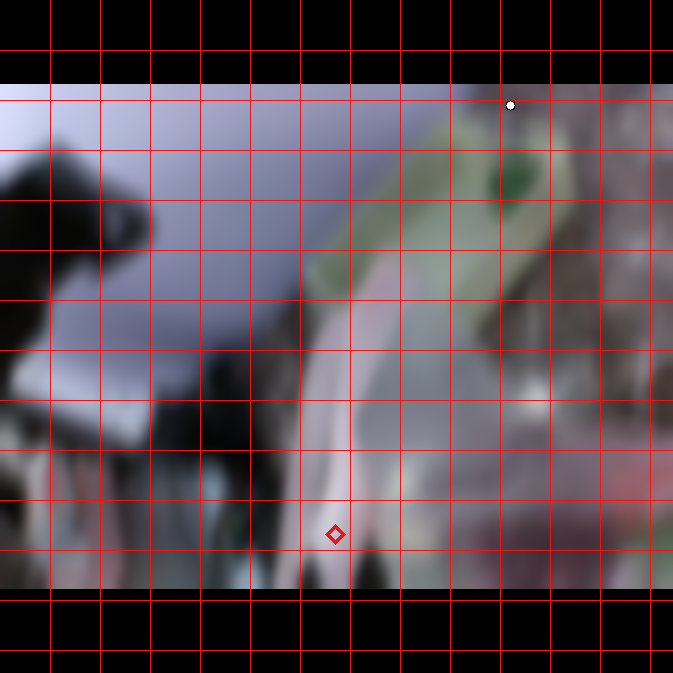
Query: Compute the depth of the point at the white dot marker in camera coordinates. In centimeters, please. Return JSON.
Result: {"value_cm": 55.5}
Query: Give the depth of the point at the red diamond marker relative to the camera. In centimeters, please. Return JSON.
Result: {"value_cm": 7.6}
